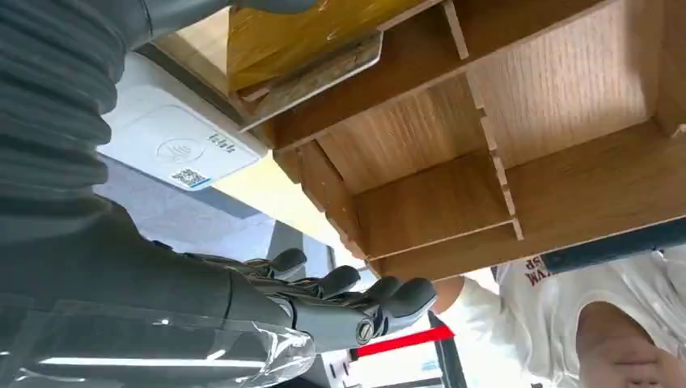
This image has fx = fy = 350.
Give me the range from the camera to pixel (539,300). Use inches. 29.5
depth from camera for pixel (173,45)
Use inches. 8.2
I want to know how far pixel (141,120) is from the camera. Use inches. 8.8
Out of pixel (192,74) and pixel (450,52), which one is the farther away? pixel (192,74)
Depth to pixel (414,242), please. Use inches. 9.3
